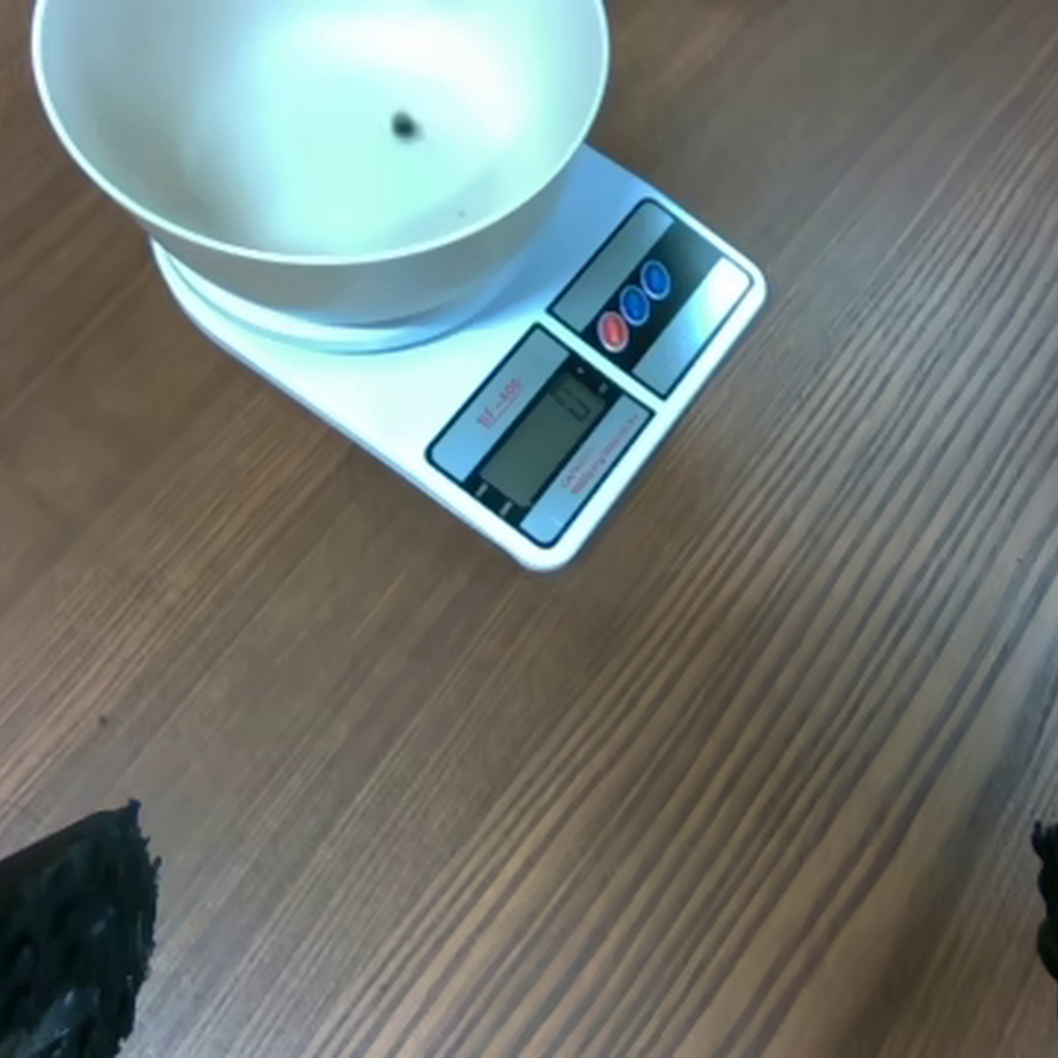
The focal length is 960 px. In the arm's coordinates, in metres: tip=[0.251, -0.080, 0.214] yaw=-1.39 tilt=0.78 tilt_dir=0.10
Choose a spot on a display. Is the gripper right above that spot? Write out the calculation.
Display: at (518, 468)
Spot straight below the gripper: (551, 852)
Gap right in the picture ≈ -0.016 m
Gap up in the picture ≈ 0.127 m
Picture right, in the arm's axes = (cos(yaw), sin(yaw)) = (cos(-1.39), sin(-1.39)) = (0.180, -0.984)
Picture up, in the arm's axes = (-sin(yaw), cos(yaw)) = (0.984, 0.180)
Move = gap right × picture right + gap up × picture up = -0.016 × (0.180, -0.984) + 0.127 × (0.984, 0.180) = (0.122, 0.039) m
Target = tip + move = (0.251, -0.080) + (0.122, 0.039) = (0.373, -0.041) m
Length of the move = √(0.122² + 0.039²) = 0.128 m
Lined up (within 0.02 m)? 0.128 ≥ 0.02, so no
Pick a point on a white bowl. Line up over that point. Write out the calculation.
White bowl: at (330, 142)
Spot straight below the gripper: (551, 852)
Gap right in the picture ≈ -0.089 m
Gap up in the picture ≈ 0.242 m
Picture right, in the arm's axes = (cos(yaw), sin(yaw)) = (cos(-1.39), sin(-1.39)) = (0.180, -0.984)
Picture up, in the arm's axes = (-sin(yaw), cos(yaw)) = (0.984, 0.180)
Move = gap right × picture right + gap up × picture up = -0.089 × (0.180, -0.984) + 0.242 × (0.984, 0.180) = (0.222, 0.131) m
Target = tip + move = (0.251, -0.080) + (0.222, 0.131) = (0.473, 0.051) m
Length of the move = √(0.222² + 0.131²) = 0.258 m
Lined up before moving (within 0.02 m)? 0.258 ≥ 0.02, so no
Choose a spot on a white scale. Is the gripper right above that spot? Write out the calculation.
White scale: at (512, 398)
Spot straight below the gripper: (551, 852)
Gap right in the picture ≈ -0.020 m
Gap up in the picture ≈ 0.153 m
Picture right, in the arm's axes = (cos(yaw), sin(yaw)) = (cos(-1.39), sin(-1.39)) = (0.180, -0.984)
Picture up, in the arm's axes = (-sin(yaw), cos(yaw)) = (0.984, 0.180)
Move = gap right × picture right + gap up × picture up = -0.020 × (0.180, -0.984) + 0.153 × (0.984, 0.180) = (0.147, 0.047) m
Target = tip + move = (0.251, -0.080) + (0.147, 0.047) = (0.398, -0.033) m
Length of the move = √(0.147² + 0.047²) = 0.154 m
Lined up (within 0.02 m)? 0.154 ≥ 0.02, so no
